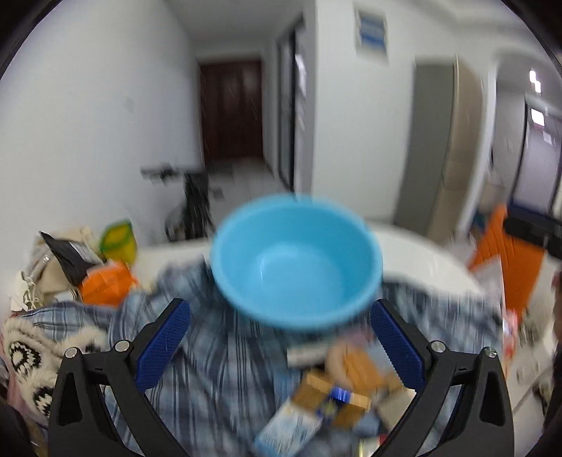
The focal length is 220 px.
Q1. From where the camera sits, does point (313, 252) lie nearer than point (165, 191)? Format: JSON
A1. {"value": true}

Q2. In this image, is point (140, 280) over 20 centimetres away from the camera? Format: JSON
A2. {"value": true}

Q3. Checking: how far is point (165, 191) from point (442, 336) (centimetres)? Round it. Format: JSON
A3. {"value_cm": 203}

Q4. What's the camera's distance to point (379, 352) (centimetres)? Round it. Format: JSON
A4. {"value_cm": 26}

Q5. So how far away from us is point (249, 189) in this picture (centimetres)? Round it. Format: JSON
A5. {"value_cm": 293}

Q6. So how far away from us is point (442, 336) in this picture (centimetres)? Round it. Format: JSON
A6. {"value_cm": 31}

